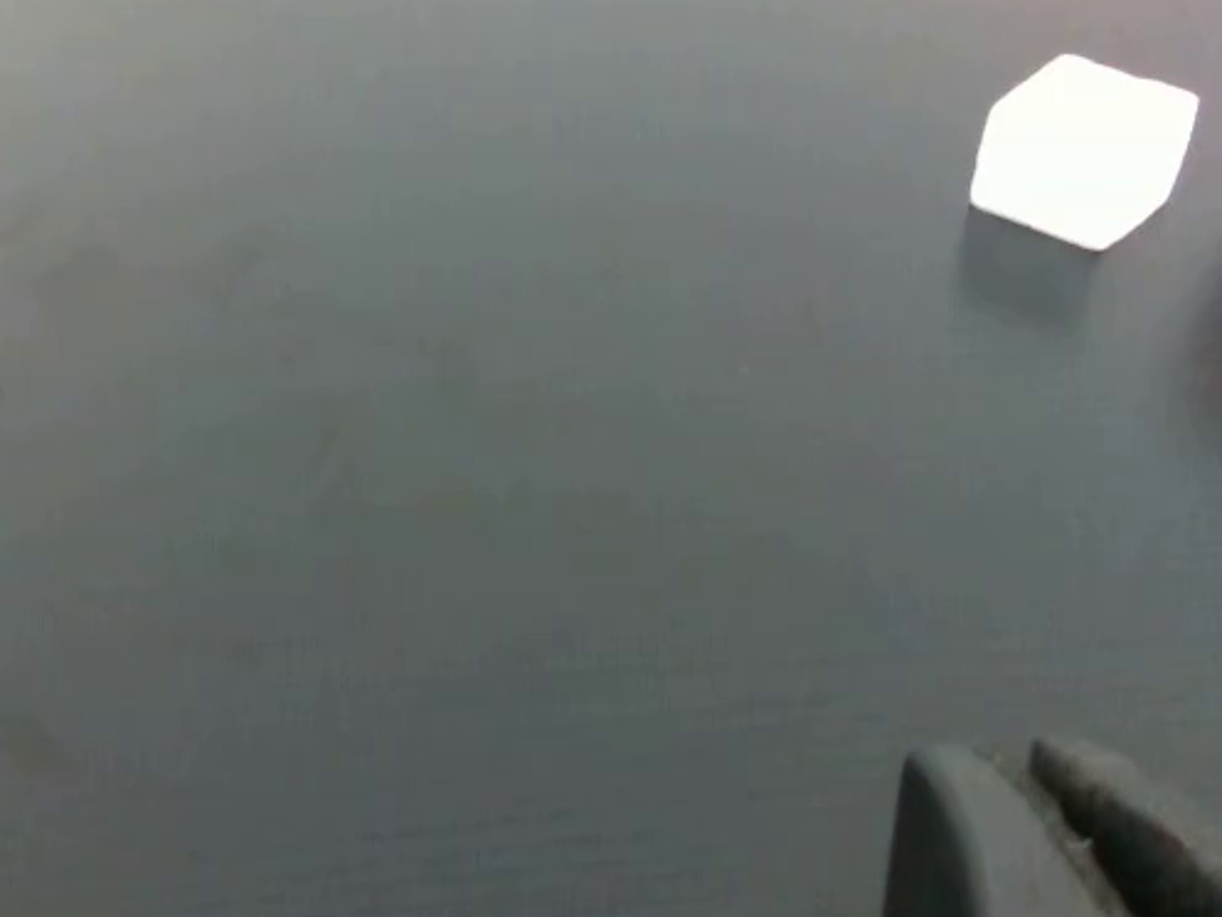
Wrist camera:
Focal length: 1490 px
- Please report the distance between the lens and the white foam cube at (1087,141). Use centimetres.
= 34.9
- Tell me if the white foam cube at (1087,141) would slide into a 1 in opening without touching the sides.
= No
